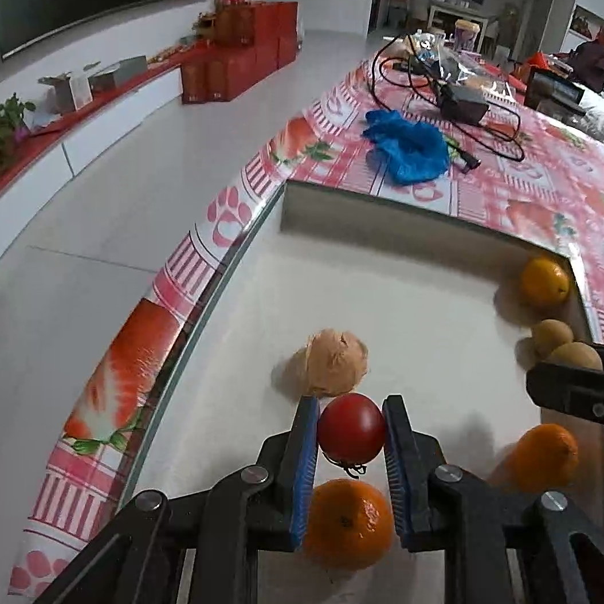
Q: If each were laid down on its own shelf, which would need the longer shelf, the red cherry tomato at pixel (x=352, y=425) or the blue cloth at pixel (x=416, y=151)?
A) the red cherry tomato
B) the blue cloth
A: B) the blue cloth
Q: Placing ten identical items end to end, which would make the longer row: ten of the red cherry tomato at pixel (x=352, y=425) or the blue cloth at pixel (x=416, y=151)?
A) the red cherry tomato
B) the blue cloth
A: B) the blue cloth
